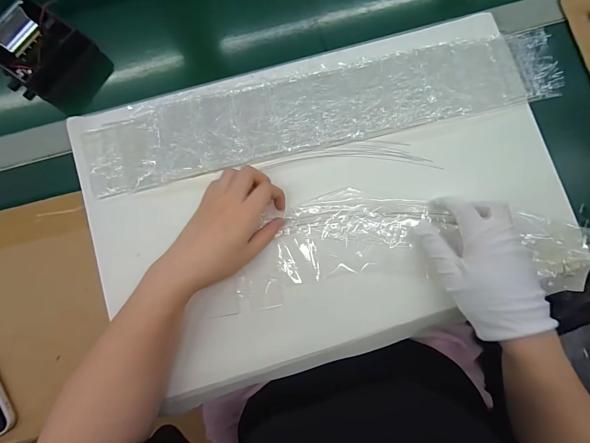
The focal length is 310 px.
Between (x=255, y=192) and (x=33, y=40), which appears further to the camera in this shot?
(x=33, y=40)

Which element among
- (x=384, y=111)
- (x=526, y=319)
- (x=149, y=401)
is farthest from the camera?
(x=384, y=111)

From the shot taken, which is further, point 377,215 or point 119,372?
point 377,215

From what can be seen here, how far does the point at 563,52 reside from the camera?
388mm

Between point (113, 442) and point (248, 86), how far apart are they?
0.40 metres

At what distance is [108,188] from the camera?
1.214ft

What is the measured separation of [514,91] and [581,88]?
88 millimetres

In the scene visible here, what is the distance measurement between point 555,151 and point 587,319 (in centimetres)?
21.2

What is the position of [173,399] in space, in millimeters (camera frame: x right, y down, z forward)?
(-135, 198, 355)

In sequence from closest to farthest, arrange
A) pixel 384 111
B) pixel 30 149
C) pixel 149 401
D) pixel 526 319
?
pixel 526 319
pixel 149 401
pixel 384 111
pixel 30 149

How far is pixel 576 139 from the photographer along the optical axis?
1.228ft

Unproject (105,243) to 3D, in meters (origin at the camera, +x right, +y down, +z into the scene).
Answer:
(-0.229, 0.027, 0.384)

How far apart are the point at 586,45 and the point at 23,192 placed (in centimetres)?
77.8

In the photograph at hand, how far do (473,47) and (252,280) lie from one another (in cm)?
39.4

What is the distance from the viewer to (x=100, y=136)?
37.8cm

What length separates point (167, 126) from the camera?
0.36 meters

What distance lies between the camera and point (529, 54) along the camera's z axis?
1.270 ft

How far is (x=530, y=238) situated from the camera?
0.35 m

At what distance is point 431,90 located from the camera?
37.1cm

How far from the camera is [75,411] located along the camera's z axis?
298 mm

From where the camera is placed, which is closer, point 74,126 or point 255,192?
point 255,192

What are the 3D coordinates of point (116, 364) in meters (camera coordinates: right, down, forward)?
(-0.168, 0.135, 0.301)

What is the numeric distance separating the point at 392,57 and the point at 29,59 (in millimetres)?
454
